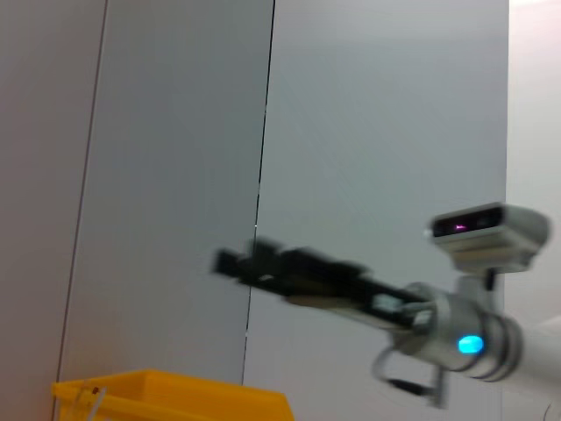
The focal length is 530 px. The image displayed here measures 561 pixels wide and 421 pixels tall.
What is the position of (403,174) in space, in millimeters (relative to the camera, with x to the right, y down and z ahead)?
(207, -61, 860)

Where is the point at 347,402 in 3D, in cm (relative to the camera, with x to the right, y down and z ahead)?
(11.3, 29.5, 83.5)

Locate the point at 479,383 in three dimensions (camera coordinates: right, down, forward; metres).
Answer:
(0.293, 0.245, 0.769)

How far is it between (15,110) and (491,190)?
645mm

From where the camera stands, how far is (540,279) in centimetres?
223.5

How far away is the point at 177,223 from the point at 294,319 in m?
0.28

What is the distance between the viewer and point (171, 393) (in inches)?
24.08

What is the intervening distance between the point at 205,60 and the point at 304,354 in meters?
0.49

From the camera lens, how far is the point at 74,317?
0.57m

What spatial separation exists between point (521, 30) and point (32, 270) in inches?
79.38

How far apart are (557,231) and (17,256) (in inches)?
87.12

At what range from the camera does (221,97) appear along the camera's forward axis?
32.68 inches

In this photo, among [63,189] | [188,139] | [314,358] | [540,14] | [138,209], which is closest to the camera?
[63,189]

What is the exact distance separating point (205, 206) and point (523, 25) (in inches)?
67.76

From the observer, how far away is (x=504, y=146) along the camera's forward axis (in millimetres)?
811

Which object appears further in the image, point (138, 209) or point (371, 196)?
point (371, 196)

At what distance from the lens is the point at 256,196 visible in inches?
37.24

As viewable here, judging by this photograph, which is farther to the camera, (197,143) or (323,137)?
(323,137)

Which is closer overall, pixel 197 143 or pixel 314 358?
pixel 197 143

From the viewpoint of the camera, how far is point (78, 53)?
57.1cm

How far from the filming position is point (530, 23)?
1982mm

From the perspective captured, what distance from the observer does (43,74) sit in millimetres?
532

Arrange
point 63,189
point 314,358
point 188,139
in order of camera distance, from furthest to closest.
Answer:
point 314,358 > point 188,139 > point 63,189
